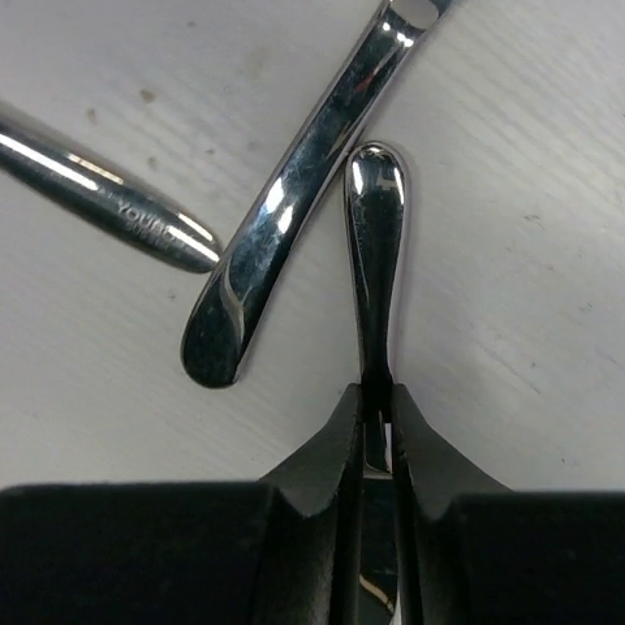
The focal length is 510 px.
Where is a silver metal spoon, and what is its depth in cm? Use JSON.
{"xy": [117, 202], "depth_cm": 13.5}
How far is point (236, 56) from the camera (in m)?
0.12
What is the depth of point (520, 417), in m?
0.15
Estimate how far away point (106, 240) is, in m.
0.14
